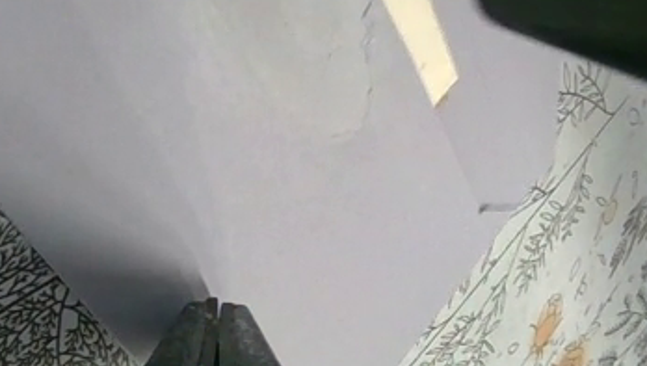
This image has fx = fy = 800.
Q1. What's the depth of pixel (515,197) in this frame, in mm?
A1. approx. 234 mm

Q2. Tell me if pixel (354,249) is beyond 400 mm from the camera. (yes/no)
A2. no

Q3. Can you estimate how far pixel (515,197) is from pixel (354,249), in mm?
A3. approx. 71 mm

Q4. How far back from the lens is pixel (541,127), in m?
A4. approx. 0.236 m

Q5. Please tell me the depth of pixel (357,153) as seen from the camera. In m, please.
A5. approx. 0.175 m

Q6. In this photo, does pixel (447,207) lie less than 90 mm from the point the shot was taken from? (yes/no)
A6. no

